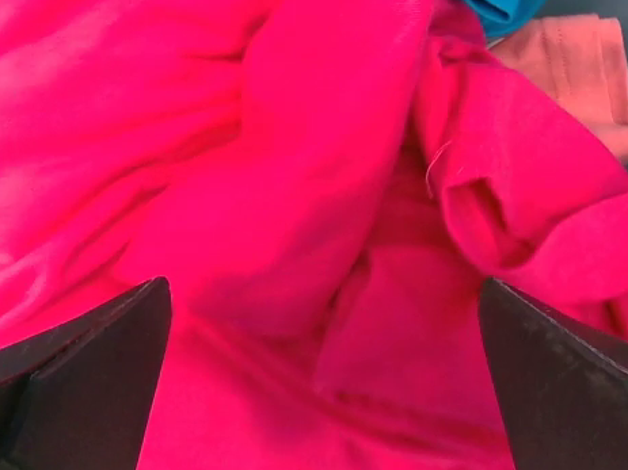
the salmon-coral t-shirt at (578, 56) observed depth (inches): 9.1
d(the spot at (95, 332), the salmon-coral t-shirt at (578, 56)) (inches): 8.9
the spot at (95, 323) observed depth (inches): 4.3
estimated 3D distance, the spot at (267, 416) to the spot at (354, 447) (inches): 1.2
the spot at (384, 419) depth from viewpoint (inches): 7.4
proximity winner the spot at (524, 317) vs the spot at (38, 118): spot at (524, 317)
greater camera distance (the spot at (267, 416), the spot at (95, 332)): spot at (267, 416)
